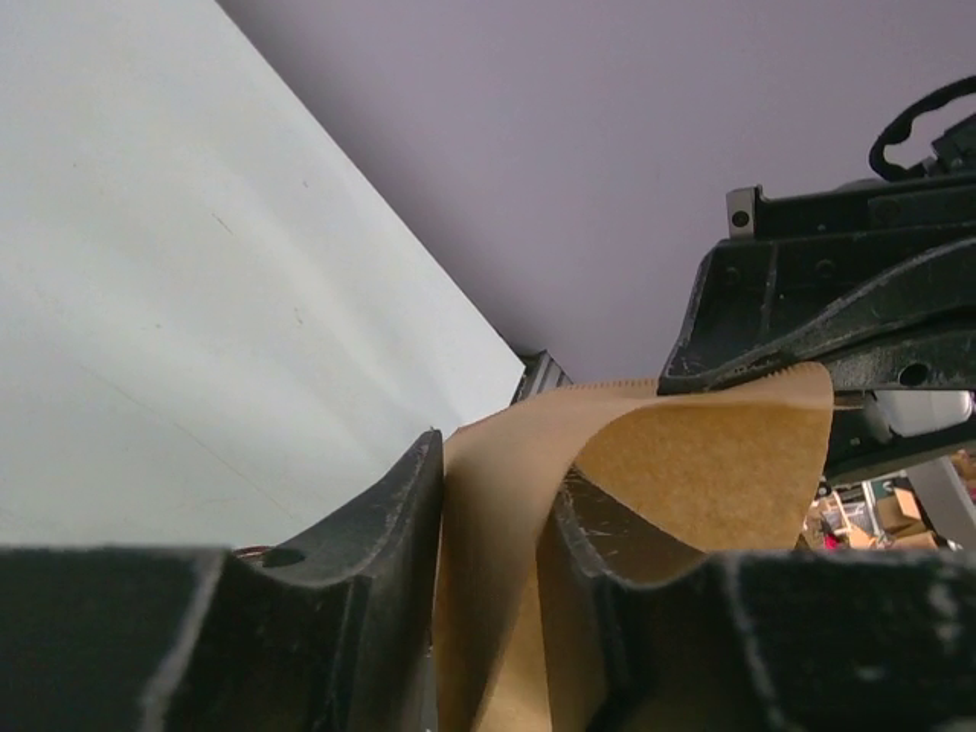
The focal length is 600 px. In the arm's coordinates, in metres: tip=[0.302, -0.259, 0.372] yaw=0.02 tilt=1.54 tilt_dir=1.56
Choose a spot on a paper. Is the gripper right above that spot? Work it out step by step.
Paper: pixel (720, 468)
Where the gripper would land: (56, 657)
Gap right in the picture ≈ 0.065 m
Gap up in the picture ≈ 0.005 m
Picture right, in the arm's axes = (cos(yaw), sin(yaw)) = (cos(0.02), sin(0.02)) = (1.000, 0.020)
Picture up, in the arm's axes = (-sin(yaw), cos(yaw)) = (-0.020, 1.000)
Move = gap right × picture right + gap up × picture up = 0.065 × (1.000, 0.020) + 0.005 × (-0.020, 1.000) = (0.065, 0.006) m
New position = tip + move = (0.302, -0.259) + (0.065, 0.006) = (0.367, -0.253) m
Distance to move = √(0.065² + 0.006²) = 0.065 m
Lined up (within 0.02 m)? 0.065 ≥ 0.02, so no
